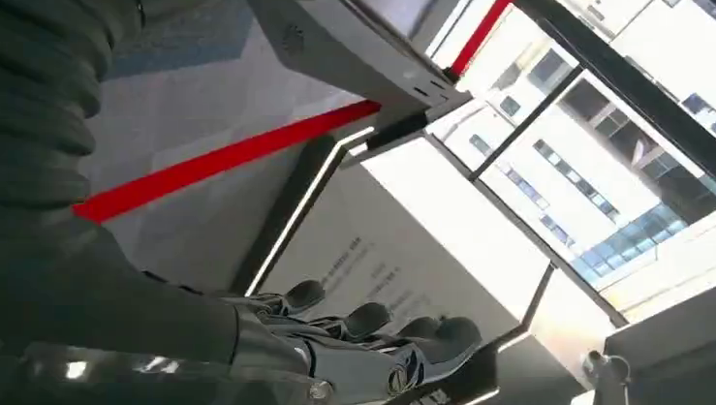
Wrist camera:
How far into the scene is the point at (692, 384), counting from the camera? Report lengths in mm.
2825 mm
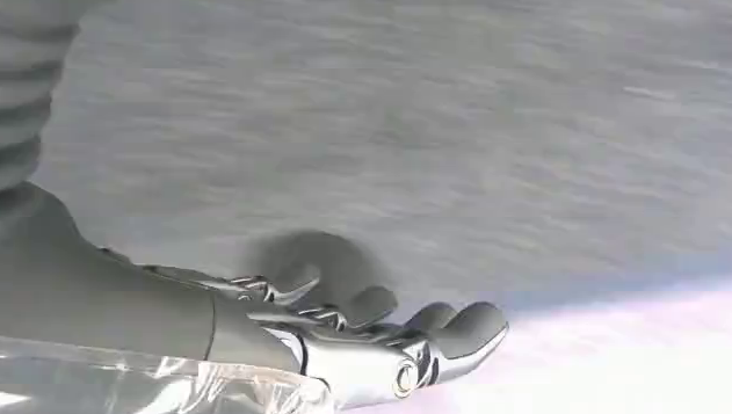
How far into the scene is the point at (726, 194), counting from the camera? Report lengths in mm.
915 mm
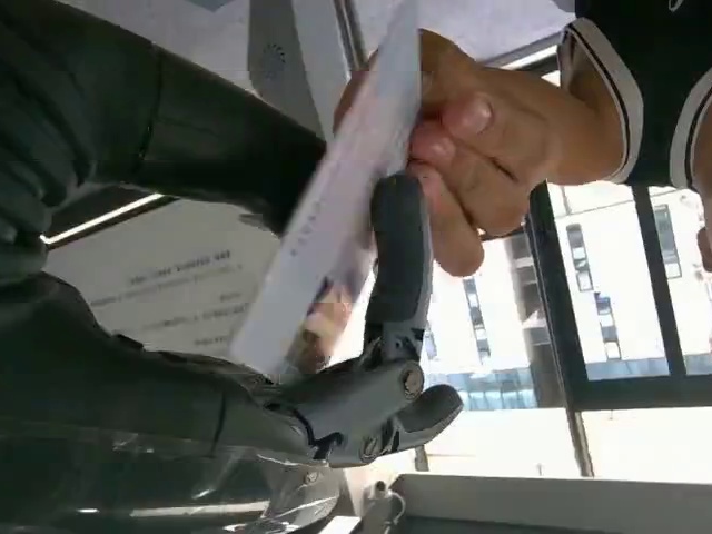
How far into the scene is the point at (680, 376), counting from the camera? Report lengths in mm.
3046 mm
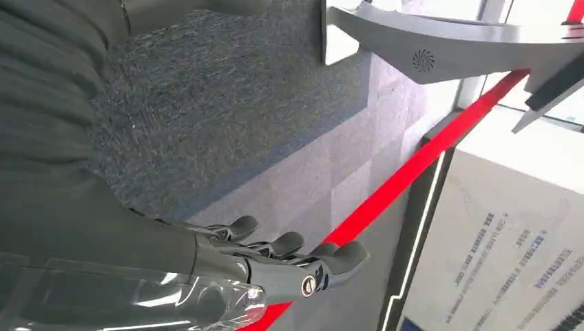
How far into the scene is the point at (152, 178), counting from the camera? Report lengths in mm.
1139 mm
